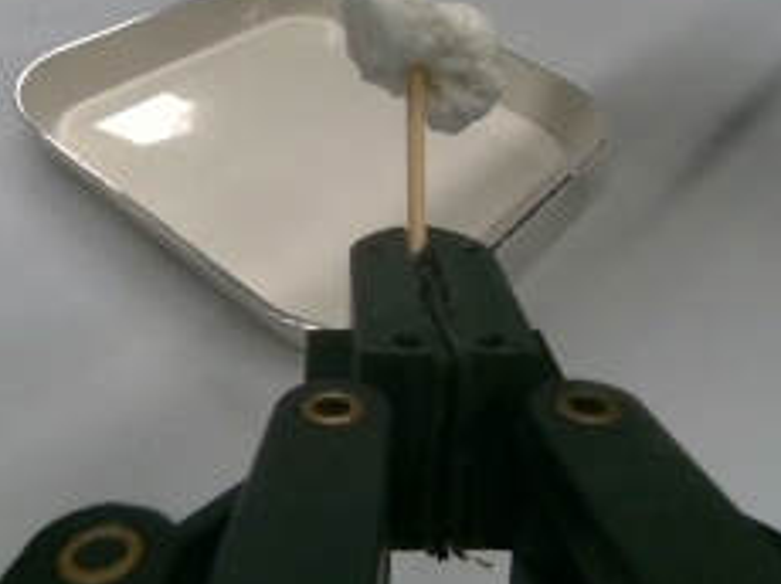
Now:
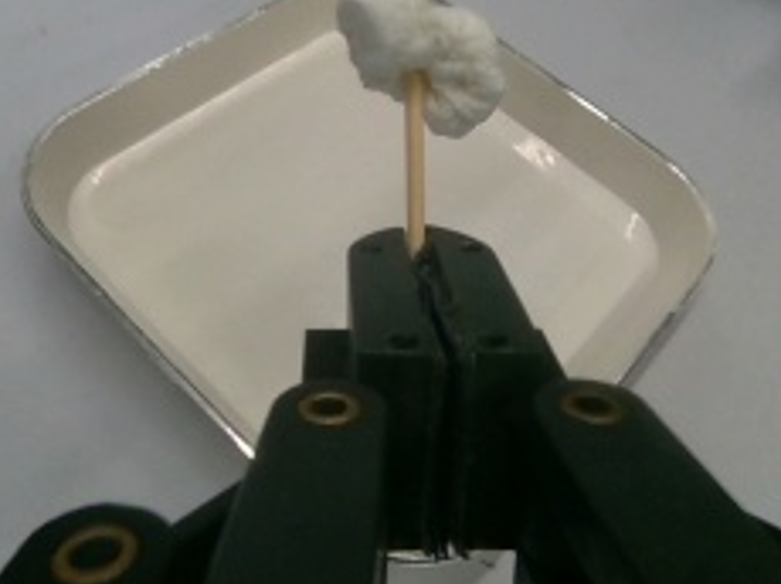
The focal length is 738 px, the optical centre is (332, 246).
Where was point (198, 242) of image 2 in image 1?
[165, 153]
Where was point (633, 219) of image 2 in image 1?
[544, 137]
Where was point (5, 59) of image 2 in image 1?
[0, 41]
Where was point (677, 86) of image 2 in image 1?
[577, 53]
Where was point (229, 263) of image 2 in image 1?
[191, 166]
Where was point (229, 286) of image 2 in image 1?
[191, 181]
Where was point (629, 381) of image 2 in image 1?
[542, 241]
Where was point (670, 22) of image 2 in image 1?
[570, 13]
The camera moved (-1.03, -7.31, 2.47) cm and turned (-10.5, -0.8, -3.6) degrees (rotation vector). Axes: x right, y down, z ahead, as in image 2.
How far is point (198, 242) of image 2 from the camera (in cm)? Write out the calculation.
Match in image 1: (165, 153)
Lens distortion: small
Corrected for the turn = (165, 153) rotated by (10.5, 0.8, 3.6) degrees = (180, 1)
Shift in y = 1 - 242 = -241 px
Pixels from centre = 1 - 246 = -245 px
Depth = (focal length * move down - pixels from centre * move ahead) / shift = (738 * (-7.31) - (-245) * 2.47) / (-241) = (-5394.78 - (-605.15)) / (-241) = -4789.63 / (-241) = 19.9 cm
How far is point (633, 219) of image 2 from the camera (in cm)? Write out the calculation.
Match in image 1: (544, 137)
Lens distortion: small
Corrected for the turn = (544, 137) rotated by (10.5, 0.8, 3.6) degrees = (576, 7)
Shift in y = 7 - 219 = -212 px
Pixels from centre = 7 - 246 = -239 px
Depth = (focal length * move down - pixels from centre * move ahead) / shift = (738 * (-7.31) - (-239) * 2.47) / (-212) = (-5394.78 - (-590.33)) / (-212) = -4804.45 / (-212) = 22.7 cm
